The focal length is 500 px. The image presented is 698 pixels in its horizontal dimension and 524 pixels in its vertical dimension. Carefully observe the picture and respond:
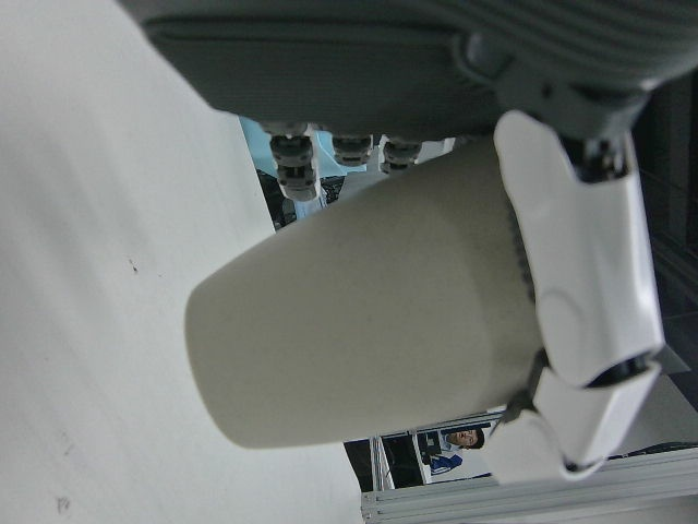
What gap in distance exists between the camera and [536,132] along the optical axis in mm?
75

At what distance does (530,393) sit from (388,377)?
3.0 centimetres

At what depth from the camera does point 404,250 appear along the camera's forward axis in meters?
0.11

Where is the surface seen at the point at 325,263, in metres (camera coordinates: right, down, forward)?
(-0.006, 0.001, 0.117)

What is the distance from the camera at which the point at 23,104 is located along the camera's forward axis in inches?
9.91

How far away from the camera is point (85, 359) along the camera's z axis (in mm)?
260

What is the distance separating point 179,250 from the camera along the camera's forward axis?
37.9 centimetres

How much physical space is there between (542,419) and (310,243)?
2.49 inches

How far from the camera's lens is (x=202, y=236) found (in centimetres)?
42.2

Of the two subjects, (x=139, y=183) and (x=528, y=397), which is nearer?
(x=528, y=397)

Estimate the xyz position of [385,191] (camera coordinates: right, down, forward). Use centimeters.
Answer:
(0.8, -1.6, 12.0)

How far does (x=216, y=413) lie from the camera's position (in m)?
0.13

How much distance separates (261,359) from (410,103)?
0.07 metres

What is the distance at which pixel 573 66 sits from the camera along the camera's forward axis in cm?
6.1

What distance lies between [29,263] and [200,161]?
0.23 m

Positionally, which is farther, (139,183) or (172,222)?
(172,222)

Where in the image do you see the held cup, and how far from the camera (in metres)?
(360,328), 0.111 metres

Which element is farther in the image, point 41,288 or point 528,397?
point 41,288
